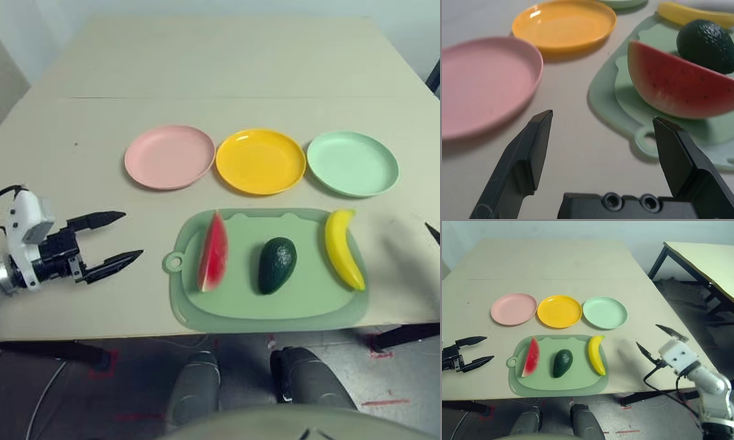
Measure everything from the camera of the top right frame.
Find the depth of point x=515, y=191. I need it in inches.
3.0
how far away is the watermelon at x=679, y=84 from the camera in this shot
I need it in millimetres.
171
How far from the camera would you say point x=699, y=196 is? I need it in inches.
3.2
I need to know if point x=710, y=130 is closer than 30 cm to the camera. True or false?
true
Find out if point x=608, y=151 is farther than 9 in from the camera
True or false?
false
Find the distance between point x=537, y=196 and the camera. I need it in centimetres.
15.3
